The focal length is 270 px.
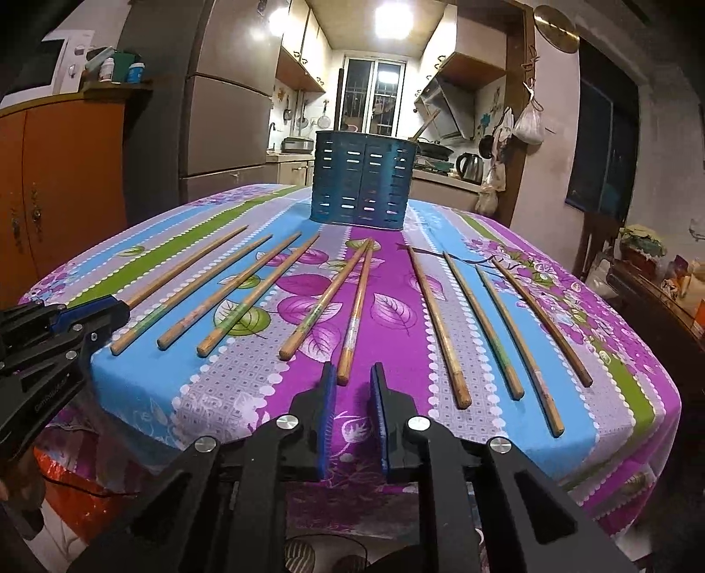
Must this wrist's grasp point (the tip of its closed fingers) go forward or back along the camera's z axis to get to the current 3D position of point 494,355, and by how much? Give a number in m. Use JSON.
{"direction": "forward", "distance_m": 0.033}

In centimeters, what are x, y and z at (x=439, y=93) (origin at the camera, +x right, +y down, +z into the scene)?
(74.3, -173.3, 168.7)

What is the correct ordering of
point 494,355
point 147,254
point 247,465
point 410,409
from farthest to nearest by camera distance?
1. point 147,254
2. point 494,355
3. point 410,409
4. point 247,465

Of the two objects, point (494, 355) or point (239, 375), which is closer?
point (239, 375)

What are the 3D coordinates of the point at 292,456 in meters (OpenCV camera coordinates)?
(-0.017, 0.045, 0.068)

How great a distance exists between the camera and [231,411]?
106 millimetres

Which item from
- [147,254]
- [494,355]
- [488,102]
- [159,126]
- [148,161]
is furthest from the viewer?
[488,102]

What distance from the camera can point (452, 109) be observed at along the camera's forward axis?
166.1 centimetres

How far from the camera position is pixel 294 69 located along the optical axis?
5.761 feet

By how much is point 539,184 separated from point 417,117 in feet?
7.460

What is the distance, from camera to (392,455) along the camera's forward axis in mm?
69

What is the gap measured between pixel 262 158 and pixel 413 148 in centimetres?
100.9

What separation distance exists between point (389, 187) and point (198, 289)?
11.47 inches

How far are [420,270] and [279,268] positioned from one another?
0.443 feet

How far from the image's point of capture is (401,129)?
2.908m

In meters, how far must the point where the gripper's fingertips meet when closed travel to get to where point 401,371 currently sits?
0.030

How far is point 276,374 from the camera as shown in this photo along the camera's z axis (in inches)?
5.16

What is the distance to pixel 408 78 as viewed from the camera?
2520 mm

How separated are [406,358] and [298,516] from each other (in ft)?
0.389

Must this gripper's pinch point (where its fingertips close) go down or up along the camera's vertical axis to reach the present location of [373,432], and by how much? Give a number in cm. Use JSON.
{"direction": "down", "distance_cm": 2.0}

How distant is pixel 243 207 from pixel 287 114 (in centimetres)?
295.4

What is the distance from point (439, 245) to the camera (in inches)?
14.25

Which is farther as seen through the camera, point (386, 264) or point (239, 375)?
point (386, 264)

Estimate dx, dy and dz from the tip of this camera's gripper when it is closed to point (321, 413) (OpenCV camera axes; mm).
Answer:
(-11, 2, -42)

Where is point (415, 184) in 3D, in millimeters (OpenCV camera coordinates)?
(385, -699, 1491)

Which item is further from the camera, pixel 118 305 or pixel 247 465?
pixel 118 305

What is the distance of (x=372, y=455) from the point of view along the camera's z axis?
100 millimetres
